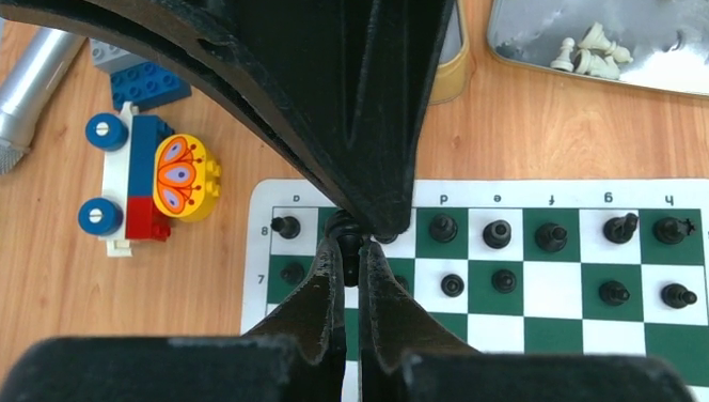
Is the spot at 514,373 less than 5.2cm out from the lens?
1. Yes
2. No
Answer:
1. Yes
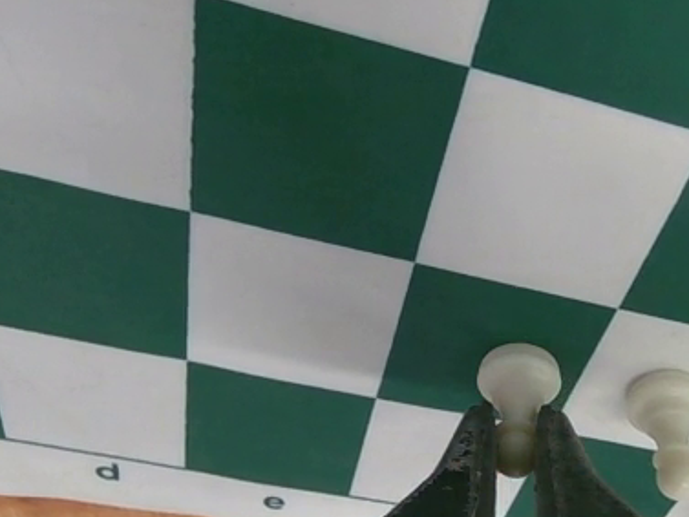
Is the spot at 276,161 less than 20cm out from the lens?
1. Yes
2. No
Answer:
1. Yes
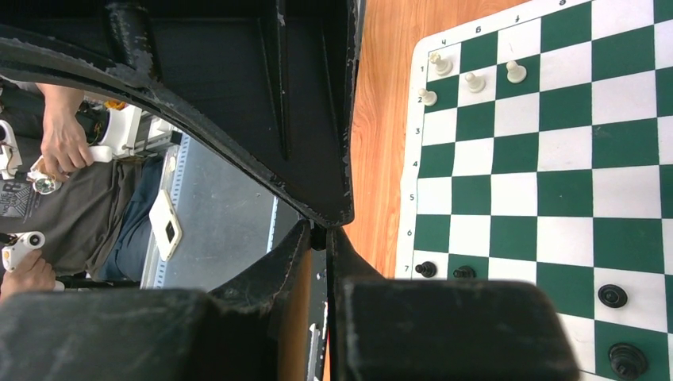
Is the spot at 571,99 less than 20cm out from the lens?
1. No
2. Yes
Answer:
1. No
